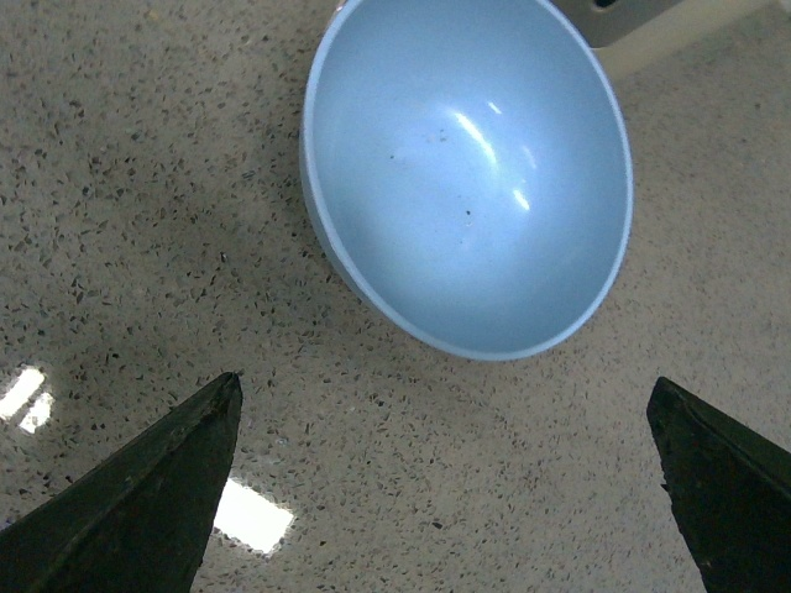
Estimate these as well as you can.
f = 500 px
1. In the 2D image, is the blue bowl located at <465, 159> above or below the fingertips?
The blue bowl located at <465, 159> appears above the fingertips in the 2D image.
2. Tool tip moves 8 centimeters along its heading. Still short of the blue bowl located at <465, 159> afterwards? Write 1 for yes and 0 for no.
1
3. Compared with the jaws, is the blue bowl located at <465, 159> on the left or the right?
Hmm, right.
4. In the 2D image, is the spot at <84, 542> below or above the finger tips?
The spot at <84, 542> appears below the finger tips in the 2D image.
